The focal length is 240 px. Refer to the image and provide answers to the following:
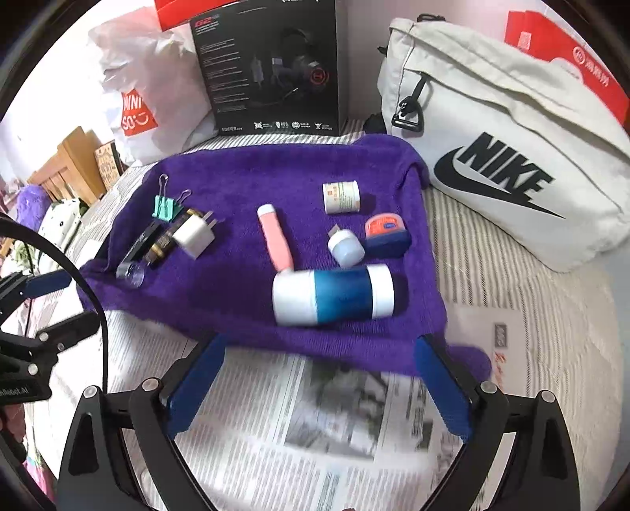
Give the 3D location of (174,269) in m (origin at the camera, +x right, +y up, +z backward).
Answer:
(-0.142, -0.002, -0.207)

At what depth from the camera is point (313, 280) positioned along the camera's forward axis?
151 mm

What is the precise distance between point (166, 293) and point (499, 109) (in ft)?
1.162

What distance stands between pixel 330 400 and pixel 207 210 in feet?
0.744

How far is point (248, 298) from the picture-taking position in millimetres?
186

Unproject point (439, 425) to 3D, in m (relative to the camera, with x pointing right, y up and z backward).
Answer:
(0.082, -0.109, -0.126)

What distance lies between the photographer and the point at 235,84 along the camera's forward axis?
10.61 inches

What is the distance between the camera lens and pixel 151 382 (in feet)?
0.211

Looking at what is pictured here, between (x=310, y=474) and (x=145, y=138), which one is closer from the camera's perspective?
(x=310, y=474)

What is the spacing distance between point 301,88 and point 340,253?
254 millimetres

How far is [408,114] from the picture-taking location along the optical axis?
0.201 meters

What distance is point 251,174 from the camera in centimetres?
26.8

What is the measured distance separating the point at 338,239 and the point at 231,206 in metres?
0.134

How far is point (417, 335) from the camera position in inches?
5.23

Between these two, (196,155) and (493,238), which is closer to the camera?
(493,238)

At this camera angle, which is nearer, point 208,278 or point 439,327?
point 439,327

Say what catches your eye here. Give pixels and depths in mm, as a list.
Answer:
- blue-and-white bottle (335, 295): 144 mm

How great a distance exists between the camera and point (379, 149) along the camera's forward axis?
0.763 ft
